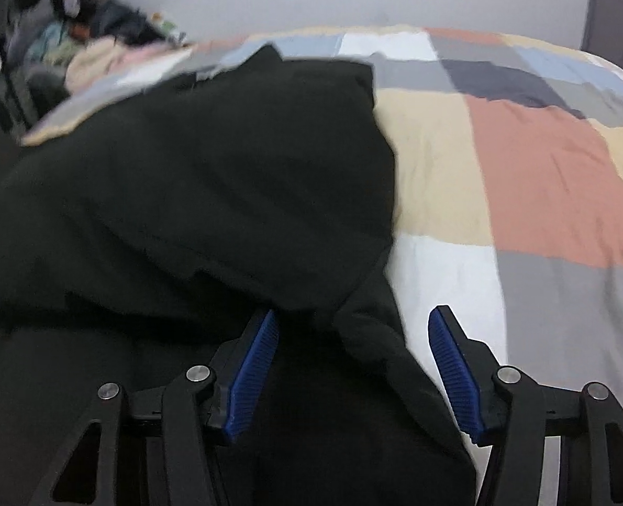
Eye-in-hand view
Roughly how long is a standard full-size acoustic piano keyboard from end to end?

A standard 88-key piano keyboard is a little over 1.2 metres long.

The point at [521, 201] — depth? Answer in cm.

It's about 20.8 cm away.

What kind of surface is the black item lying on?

A bed with a multicoloured patchwork-style cover

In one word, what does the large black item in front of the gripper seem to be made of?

Fabric

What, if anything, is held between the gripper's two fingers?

Nothing, it is open

